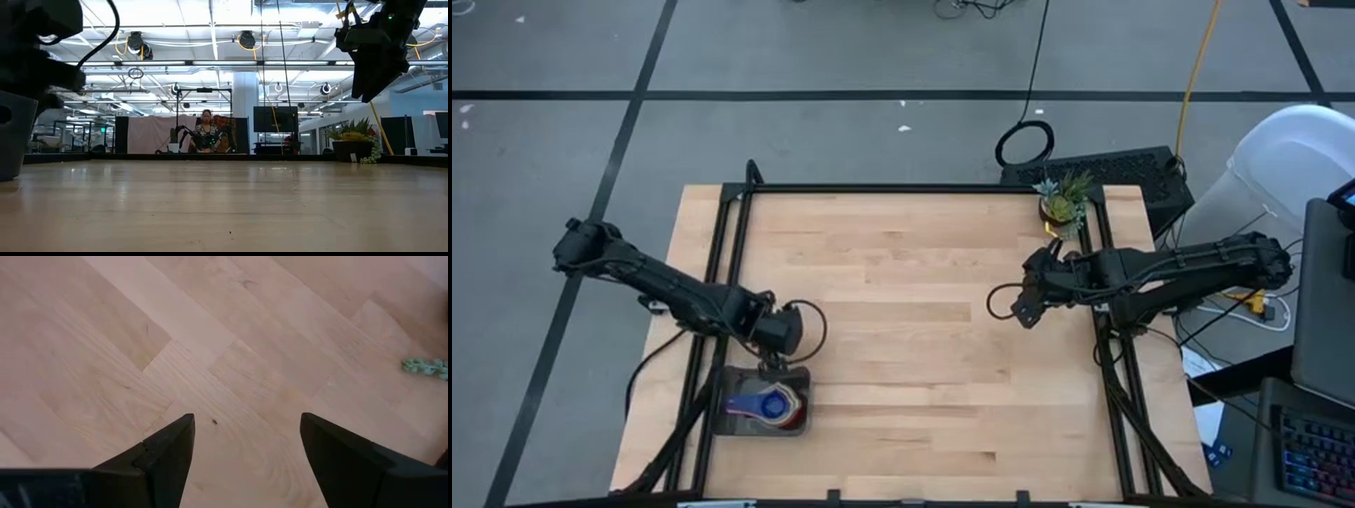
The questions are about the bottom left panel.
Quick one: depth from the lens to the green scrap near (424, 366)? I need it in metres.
About 0.229m.
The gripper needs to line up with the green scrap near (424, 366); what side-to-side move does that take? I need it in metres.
Right 0.192m.
